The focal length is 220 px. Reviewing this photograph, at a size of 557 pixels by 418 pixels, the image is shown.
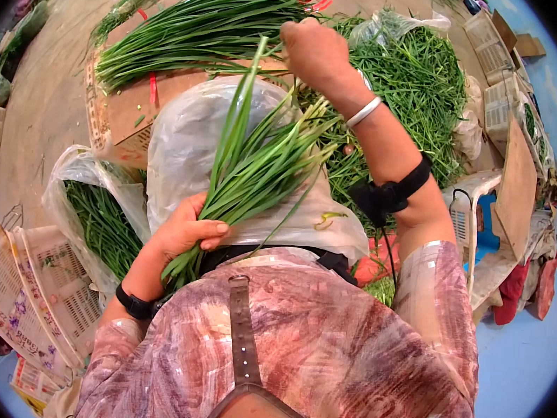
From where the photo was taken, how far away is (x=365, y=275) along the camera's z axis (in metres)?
0.826

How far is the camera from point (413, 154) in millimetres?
200

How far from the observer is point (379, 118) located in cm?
19.8

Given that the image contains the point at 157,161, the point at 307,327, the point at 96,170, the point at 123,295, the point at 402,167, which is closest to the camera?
the point at 307,327

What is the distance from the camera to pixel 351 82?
192mm

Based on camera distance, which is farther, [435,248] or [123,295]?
[123,295]

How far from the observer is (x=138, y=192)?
507 millimetres

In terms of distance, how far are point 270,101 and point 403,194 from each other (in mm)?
237

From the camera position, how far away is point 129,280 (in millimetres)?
247

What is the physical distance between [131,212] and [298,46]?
532mm

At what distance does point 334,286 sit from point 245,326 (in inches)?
3.78

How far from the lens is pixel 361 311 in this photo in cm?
16.4

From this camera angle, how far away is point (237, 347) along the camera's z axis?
0.505 ft

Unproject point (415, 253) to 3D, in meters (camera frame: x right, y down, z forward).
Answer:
(0.146, 0.047, 0.191)

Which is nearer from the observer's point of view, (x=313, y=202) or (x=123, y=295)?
(x=123, y=295)

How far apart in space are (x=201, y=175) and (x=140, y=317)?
24.9cm

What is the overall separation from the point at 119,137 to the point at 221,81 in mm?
259

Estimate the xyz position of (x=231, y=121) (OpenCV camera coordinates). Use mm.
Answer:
(-62, -117, 268)

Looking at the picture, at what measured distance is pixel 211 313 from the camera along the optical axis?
0.614 ft

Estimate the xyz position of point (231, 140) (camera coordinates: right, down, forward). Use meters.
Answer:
(-0.062, -0.092, 0.275)

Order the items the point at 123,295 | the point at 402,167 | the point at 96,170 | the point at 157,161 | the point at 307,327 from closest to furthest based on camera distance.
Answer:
the point at 307,327
the point at 402,167
the point at 123,295
the point at 157,161
the point at 96,170

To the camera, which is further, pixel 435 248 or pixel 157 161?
pixel 157 161

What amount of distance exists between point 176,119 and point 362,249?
481 mm
